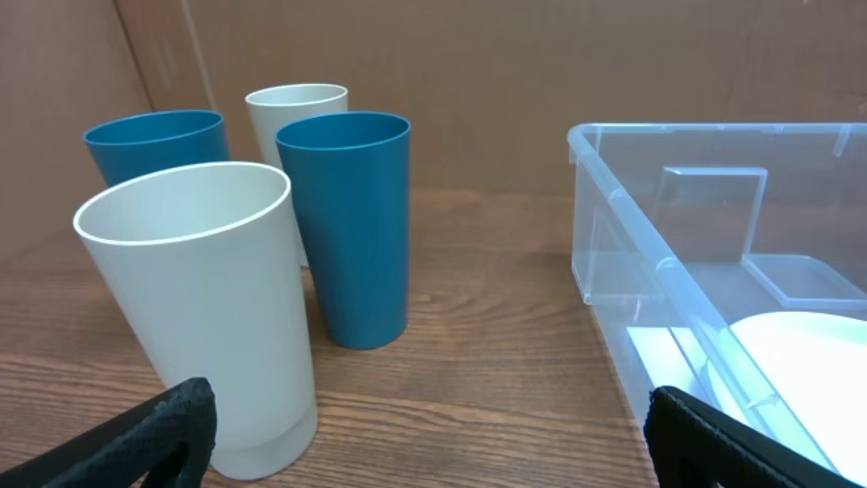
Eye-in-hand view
[request] The white cup at <287, 109> vs. the blue cup at <344, 149>: which is farther from the gripper fingertips? Return JSON.
[reply] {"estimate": "white cup"}
[request] Would a 70cm advance along the gripper axis leave the fingertips short of the level of the container at <721, 235>? Return JSON.
[reply] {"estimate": false}
[request] As the image shows it, is the container at <721, 235> left or right of the white cup at <287, 109>? Return JSON.
[reply] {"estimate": "right"}
[request] To place the container at <721, 235> at the white cup at <287, 109>, would a person move it down or up in the picture? Return JSON.
[reply] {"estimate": "up"}
